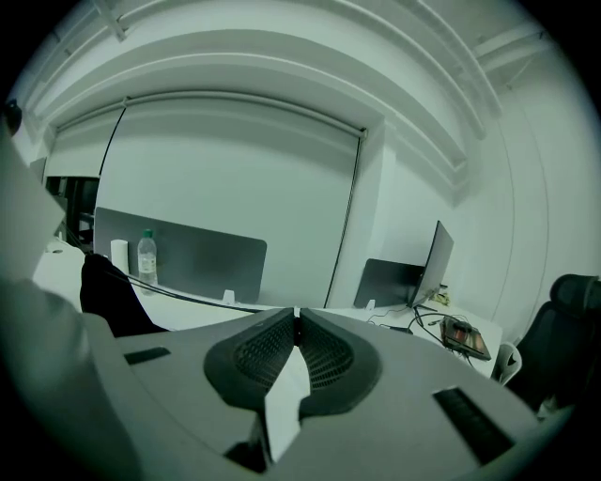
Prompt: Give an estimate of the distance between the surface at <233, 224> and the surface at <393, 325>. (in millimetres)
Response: It's about 889 millimetres.

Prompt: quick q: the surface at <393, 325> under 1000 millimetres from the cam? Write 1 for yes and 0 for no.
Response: 1

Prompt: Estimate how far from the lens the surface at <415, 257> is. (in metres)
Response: Roughly 0.761 metres.

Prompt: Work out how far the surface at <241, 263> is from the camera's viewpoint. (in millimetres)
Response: Roughly 452 millimetres.

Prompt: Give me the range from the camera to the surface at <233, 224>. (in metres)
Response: About 0.672 metres from the camera.

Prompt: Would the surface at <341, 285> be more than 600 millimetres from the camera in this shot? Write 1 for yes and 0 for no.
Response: 1

